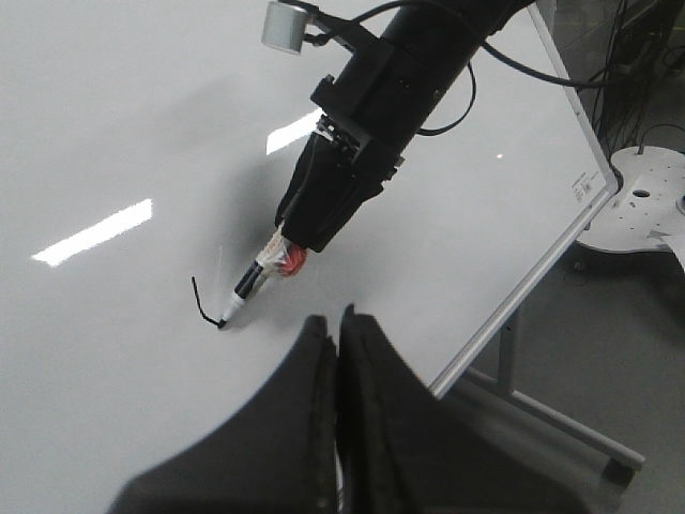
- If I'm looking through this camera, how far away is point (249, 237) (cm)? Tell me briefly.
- The camera is separated from point (249, 237) by 42.2 cm.
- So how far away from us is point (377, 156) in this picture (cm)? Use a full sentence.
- The estimated depth of point (377, 156) from the camera is 31.9 cm.
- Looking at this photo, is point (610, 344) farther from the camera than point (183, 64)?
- Yes
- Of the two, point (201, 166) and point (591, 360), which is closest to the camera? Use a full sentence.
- Comparing how far point (201, 166) and point (591, 360) are from the camera, the nearer is point (201, 166).
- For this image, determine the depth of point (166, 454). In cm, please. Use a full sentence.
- As far as I can tell, point (166, 454) is 36.6 cm from the camera.
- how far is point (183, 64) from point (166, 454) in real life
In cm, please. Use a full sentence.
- In the real scene, point (166, 454) and point (183, 64) are separated by 28.4 cm, point to point.
